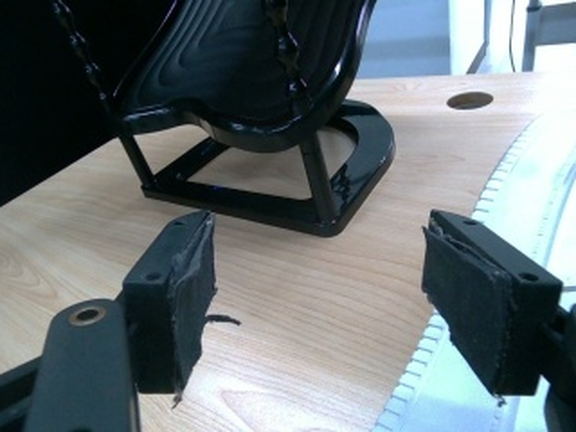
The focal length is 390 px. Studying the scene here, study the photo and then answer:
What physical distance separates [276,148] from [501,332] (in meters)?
0.220

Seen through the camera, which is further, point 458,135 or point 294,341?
point 458,135

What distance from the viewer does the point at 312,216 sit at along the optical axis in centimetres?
33.3

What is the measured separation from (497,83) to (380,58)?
1.461 meters

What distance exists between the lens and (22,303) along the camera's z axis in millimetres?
361

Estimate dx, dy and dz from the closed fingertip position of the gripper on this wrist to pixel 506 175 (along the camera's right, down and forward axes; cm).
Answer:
(8.1, -2.5, 4.7)

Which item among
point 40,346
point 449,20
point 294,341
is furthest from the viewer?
point 449,20

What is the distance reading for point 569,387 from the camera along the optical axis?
0.064m

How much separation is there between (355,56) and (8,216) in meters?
0.510

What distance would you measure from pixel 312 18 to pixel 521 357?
0.310m

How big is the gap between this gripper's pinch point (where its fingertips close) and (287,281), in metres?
0.189

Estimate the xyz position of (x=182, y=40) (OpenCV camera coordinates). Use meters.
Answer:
(-0.115, -0.192, 0.424)

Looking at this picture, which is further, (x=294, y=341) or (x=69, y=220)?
(x=69, y=220)

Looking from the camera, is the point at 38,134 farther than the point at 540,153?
Yes

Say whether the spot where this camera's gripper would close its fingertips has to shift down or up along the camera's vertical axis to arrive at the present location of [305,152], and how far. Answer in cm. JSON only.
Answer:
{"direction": "up", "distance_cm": 5.5}

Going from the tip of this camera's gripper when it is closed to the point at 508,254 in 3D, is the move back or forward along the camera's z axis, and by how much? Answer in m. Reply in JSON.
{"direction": "back", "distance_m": 0.033}

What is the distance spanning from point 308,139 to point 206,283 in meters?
0.199

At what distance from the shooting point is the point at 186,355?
0.080m

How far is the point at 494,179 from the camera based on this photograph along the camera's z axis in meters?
0.160

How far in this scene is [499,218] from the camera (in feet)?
0.487

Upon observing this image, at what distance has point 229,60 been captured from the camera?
1.162 ft

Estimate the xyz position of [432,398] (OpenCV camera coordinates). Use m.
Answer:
(0.045, 0.056, 0.120)

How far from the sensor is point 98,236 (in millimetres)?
423

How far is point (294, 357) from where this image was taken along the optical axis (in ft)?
0.795

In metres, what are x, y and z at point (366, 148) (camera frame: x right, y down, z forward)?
(0.080, -0.069, 0.401)

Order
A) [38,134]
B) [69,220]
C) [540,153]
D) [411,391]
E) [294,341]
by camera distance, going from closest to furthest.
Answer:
[411,391] < [540,153] < [294,341] < [69,220] < [38,134]

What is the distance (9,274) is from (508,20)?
8.341 feet
